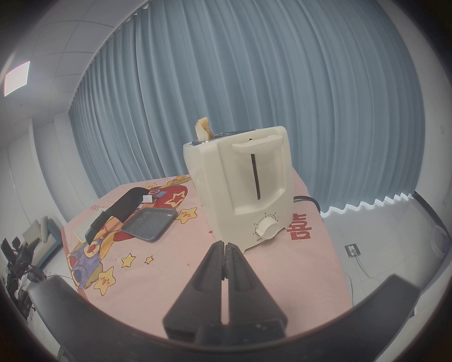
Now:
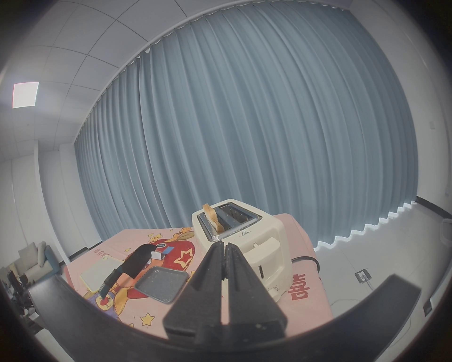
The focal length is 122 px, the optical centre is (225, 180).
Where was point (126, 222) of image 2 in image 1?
[124, 184]
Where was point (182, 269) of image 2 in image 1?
[172, 208]
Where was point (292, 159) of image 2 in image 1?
[297, 119]
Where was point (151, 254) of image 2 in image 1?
[142, 198]
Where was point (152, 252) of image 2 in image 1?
[144, 196]
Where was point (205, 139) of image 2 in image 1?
[205, 91]
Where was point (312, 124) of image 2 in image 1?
[321, 86]
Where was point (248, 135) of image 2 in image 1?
[252, 88]
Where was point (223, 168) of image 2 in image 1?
[222, 122]
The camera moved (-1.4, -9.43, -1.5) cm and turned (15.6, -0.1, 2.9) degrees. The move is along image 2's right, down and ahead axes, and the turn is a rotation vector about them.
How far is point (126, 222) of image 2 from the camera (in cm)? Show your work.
In image 1: (124, 184)
Lens distortion: too large to triangulate
Estimated depth: about 156.1 cm
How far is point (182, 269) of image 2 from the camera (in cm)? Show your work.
In image 1: (172, 208)
Lens distortion: too large to triangulate
Estimated depth: about 30.9 cm
